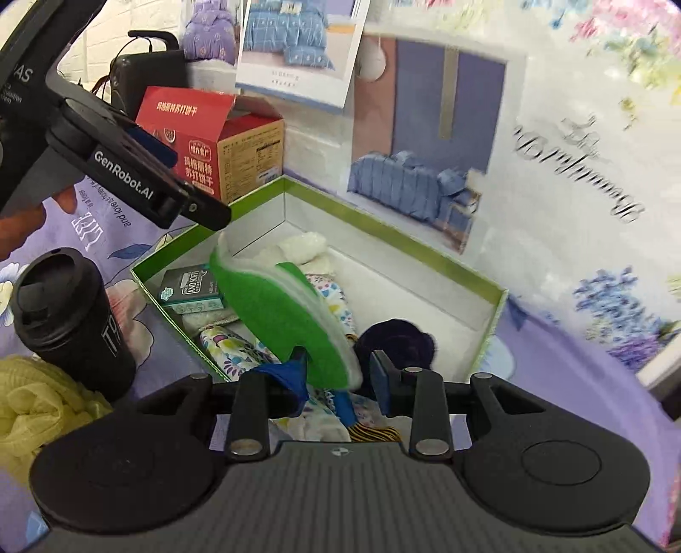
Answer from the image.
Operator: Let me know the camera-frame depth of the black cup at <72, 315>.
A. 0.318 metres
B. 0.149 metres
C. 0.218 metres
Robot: B
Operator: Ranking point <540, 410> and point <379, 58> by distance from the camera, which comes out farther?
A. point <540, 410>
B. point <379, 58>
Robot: B
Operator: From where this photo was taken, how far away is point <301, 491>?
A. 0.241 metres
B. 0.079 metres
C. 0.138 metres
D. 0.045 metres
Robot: D
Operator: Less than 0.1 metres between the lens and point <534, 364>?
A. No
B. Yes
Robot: A
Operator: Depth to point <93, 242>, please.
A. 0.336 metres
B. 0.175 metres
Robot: A
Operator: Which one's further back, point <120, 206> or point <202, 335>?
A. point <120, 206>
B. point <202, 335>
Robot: A
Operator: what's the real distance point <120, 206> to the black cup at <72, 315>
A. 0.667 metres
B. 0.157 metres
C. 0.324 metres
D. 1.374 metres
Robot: C
